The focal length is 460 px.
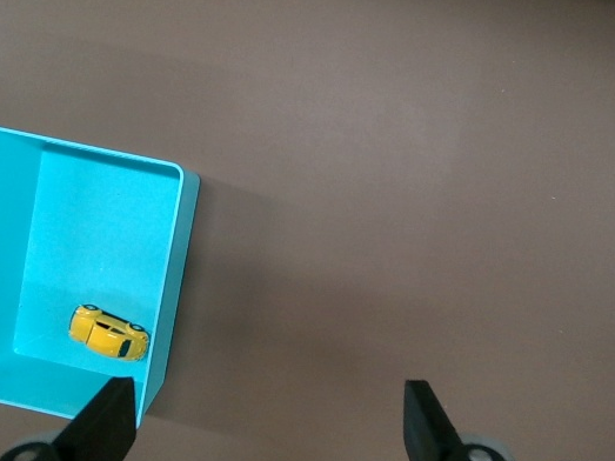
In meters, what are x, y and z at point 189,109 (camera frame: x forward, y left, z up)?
(0.596, 0.156, 0.160)

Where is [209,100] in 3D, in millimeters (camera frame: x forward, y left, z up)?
(593, 129, 171)

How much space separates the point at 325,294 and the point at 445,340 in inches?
6.73

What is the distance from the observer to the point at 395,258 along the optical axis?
1.986 feet

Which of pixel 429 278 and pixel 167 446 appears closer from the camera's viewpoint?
pixel 429 278

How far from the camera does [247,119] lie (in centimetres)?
59.4

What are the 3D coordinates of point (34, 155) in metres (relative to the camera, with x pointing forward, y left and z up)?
(0.593, 0.362, 0.099)

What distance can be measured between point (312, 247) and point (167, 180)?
0.213 meters

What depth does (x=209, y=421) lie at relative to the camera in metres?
0.641

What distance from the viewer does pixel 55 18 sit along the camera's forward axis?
0.591 m

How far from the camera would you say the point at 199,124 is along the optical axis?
59.7 centimetres

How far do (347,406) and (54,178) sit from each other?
507 mm

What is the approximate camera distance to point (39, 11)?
591 millimetres

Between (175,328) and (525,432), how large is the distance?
494 mm

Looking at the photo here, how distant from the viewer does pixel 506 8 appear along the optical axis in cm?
56.6

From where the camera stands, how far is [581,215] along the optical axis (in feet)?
1.933

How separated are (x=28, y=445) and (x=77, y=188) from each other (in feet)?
1.873

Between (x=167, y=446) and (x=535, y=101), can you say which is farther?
(x=167, y=446)

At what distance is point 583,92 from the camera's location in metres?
0.573

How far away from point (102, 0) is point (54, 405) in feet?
1.707
